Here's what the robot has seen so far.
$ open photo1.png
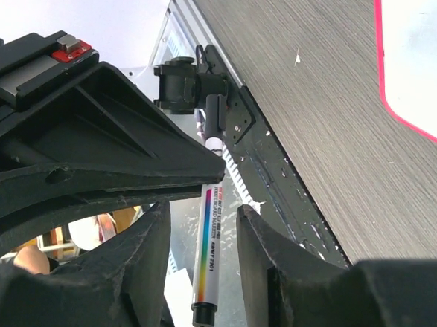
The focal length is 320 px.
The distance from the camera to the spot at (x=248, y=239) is 10.0 cm.
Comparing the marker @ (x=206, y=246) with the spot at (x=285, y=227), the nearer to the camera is the marker @ (x=206, y=246).
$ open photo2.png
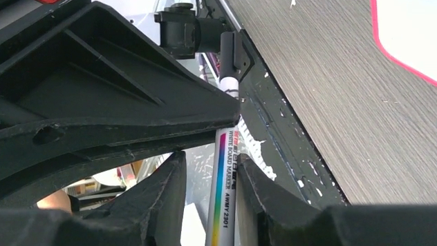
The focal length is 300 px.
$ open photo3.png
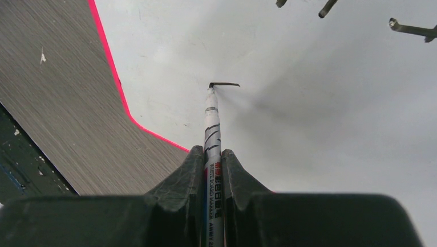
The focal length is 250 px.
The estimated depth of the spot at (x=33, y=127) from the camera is 35.3 cm.
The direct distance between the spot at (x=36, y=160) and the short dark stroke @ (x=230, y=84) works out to 33.7 cm.
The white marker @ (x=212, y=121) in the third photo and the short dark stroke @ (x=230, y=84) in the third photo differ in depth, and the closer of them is the white marker.
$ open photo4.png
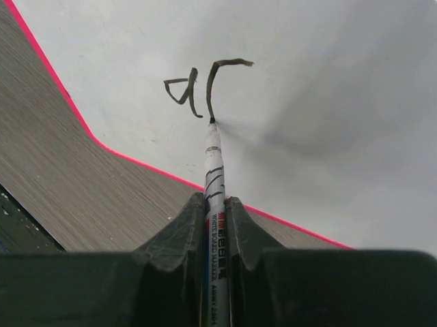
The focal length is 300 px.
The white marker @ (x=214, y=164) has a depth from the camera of 14.9 cm.
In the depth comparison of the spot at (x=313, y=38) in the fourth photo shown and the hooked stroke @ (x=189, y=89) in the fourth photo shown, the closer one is the spot at (x=313, y=38) in the fourth photo shown.
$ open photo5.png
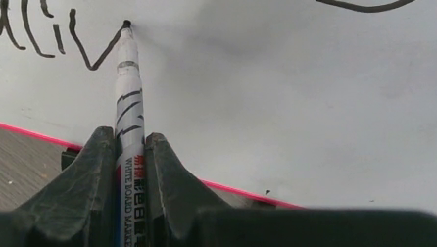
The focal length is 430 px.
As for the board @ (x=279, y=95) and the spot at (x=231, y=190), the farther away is the spot at (x=231, y=190).
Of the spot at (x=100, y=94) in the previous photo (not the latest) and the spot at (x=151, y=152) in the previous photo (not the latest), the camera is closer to the spot at (x=100, y=94) in the previous photo (not the latest).
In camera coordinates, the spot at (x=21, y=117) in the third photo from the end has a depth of 35.6 cm.
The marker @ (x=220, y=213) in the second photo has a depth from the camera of 11.4 cm.
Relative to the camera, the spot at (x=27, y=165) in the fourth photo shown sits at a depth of 35.0 cm.
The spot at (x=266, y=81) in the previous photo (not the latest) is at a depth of 13.9 cm.
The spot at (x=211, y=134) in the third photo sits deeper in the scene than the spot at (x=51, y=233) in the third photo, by 11.1 cm.
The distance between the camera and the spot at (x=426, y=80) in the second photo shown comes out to 29.5 cm.
